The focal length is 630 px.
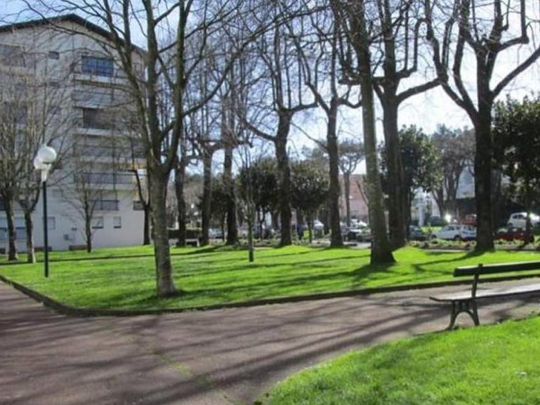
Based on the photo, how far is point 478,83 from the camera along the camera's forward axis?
23.0 metres

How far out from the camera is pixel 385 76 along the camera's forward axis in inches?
884

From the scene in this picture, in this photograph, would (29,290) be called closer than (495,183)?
Yes

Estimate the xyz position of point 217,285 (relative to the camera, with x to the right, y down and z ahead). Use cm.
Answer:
(-125, 197, 1496)

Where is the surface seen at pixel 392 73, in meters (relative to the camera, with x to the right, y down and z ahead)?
(4.47, -4.66, 23.08)

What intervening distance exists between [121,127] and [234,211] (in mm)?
8744

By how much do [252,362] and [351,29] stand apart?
281 inches

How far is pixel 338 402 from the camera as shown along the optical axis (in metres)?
4.82

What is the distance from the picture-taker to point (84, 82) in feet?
76.6

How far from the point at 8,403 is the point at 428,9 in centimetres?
879

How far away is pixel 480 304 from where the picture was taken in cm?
1010

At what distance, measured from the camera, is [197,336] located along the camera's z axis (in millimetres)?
8810

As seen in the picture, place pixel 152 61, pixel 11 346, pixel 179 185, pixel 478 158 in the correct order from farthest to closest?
pixel 179 185 → pixel 478 158 → pixel 152 61 → pixel 11 346

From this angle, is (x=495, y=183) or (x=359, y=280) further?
(x=495, y=183)

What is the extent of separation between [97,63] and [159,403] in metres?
35.3

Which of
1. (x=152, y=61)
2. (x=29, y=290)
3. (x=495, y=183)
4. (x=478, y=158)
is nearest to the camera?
(x=152, y=61)

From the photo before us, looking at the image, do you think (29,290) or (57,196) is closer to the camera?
(29,290)

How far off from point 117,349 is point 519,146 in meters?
25.7

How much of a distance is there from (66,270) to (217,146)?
10681 mm

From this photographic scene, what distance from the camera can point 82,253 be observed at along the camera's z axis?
43230mm

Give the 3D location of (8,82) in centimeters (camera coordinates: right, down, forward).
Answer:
(-1227, -564, 3062)

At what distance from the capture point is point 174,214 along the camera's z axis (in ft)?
251

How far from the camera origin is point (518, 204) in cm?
6084
